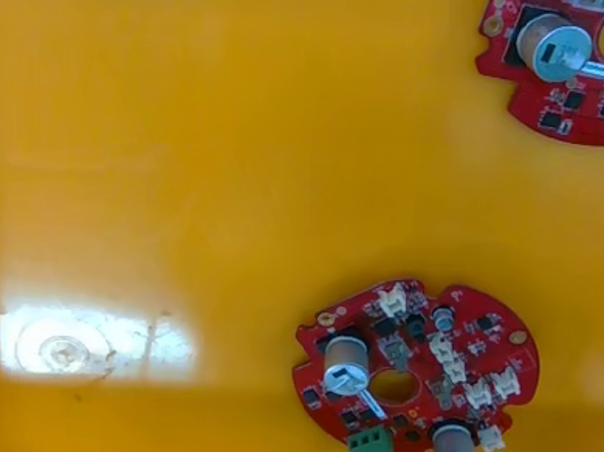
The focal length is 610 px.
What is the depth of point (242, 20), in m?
0.184
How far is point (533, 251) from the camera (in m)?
0.221
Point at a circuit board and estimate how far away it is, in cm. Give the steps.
Position in the image: (471, 358)
Opposite edges: (296, 389), (534, 347)
Span in the image = √((534 − 296)² + (389 − 347)²) = 242 px
Physical span ≈ 9.0 cm
Distance = focal length × physical span / span in the image = 610 × 9.0 / 242 = 22.7 cm
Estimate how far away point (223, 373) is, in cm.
24.0
